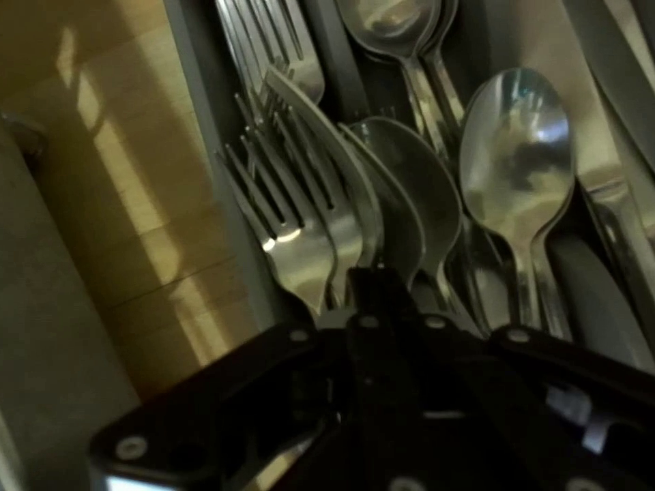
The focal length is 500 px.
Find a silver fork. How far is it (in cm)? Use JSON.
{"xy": [286, 224], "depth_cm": 18.9}
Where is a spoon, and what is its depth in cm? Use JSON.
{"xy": [516, 154], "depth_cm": 18.1}
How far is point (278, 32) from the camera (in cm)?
21.6
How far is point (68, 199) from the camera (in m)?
0.250
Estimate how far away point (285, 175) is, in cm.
18.8
